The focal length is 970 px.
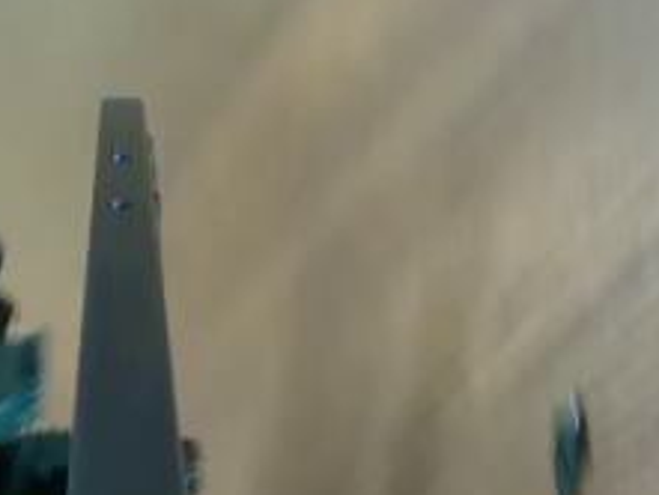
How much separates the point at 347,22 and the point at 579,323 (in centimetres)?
23.0

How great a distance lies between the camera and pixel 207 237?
0.620 metres

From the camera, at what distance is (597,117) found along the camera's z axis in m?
0.403

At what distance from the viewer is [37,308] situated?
2.468ft

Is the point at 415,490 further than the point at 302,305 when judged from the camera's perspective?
No

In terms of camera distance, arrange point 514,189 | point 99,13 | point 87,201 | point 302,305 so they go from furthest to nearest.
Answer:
point 87,201 > point 99,13 > point 302,305 > point 514,189

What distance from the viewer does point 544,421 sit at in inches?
15.53

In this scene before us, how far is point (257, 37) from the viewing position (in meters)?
0.608

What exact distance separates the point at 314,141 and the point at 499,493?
0.227 metres

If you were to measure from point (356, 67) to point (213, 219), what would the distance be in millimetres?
145

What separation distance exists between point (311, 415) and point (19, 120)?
274mm

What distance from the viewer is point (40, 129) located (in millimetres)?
619

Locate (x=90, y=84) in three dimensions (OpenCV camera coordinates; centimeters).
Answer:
(-15.2, -10.3, 60.2)

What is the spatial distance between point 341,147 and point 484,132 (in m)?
0.100

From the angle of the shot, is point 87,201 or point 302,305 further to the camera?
point 87,201

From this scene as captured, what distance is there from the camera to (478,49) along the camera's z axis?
46.1 cm

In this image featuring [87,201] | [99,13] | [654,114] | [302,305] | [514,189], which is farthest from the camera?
[87,201]

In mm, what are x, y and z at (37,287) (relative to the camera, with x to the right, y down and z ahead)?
(-230, 31, 734)

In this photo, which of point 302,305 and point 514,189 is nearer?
point 514,189

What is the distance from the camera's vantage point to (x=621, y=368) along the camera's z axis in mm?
373

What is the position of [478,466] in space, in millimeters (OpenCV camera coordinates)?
(60, 92, 415)

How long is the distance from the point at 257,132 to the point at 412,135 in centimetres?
13.8

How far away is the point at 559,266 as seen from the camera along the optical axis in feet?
1.326
